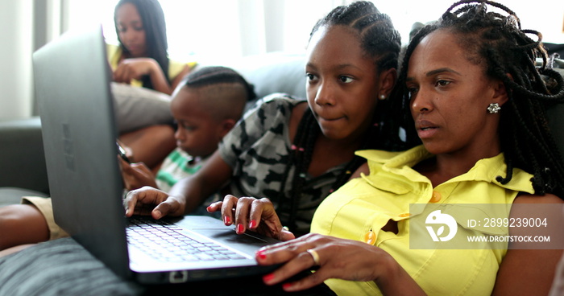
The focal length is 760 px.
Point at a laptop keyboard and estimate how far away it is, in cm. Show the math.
Position in the image: (173, 243)
Edges: (126, 230), (244, 257)
Span in pixels = sqrt((244 - 126)^2 + (257 - 230)^2) = 121 px
Real span: about 17.2 cm
Distance from the camera = focal length * real span / span in pixels = 760 * 17.2 / 121 = 108.0 cm
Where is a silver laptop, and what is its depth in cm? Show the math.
Position in the image: (103, 184)
Edges: (33, 54), (190, 278)
Span in pixels = sqrt((190 - 33)^2 + (278 - 54)^2) = 274 px
Real span: about 36.3 cm
Distance from the camera = focal length * real span / span in pixels = 760 * 36.3 / 274 = 100.7 cm
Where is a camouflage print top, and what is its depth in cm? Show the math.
Position in the image: (271, 159)
Edges: (246, 113), (308, 232)
Span in pixels = sqrt((308 - 246)^2 + (232 - 113)^2) = 134 px
Real span: about 27.0 cm
Distance from the camera = focal length * real span / span in pixels = 760 * 27.0 / 134 = 153.1 cm
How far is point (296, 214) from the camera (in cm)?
146.3
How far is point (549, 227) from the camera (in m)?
1.125
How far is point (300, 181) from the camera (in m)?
1.469
